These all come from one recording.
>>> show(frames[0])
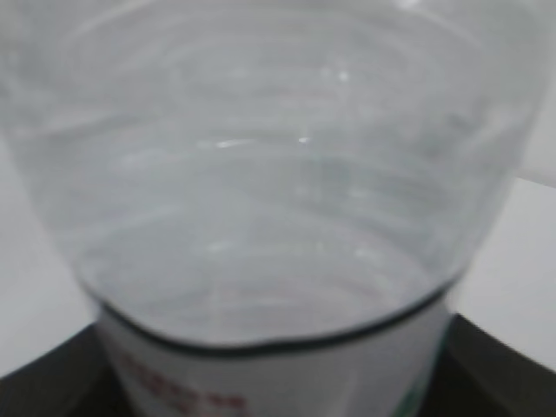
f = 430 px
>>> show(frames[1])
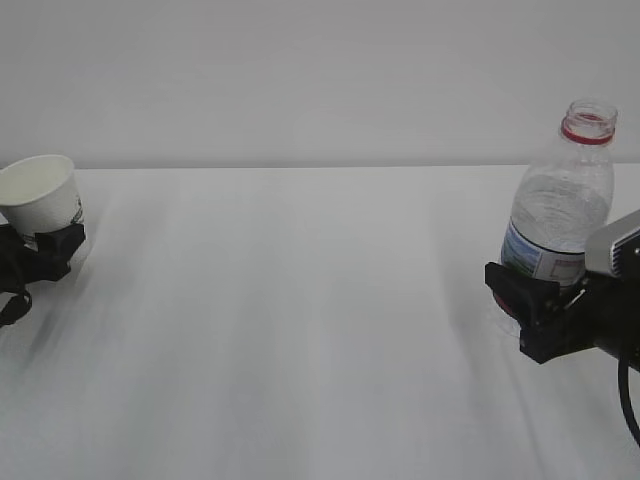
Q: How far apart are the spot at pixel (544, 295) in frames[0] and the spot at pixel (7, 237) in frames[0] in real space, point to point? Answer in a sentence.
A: I get 14.8 inches.
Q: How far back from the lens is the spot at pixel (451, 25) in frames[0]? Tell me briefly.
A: 15.1 inches.
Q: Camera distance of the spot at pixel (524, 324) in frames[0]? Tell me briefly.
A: Close to 10.5 inches.
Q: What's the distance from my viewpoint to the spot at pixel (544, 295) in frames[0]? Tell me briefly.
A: 11.3 inches or so.
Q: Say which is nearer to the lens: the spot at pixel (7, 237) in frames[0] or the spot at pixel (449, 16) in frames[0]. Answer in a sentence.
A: The closer one is the spot at pixel (7, 237) in frames[0].
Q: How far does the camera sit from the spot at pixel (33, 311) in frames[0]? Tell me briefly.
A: Estimated at 10.2 inches.
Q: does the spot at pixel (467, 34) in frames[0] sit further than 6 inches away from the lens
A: Yes.
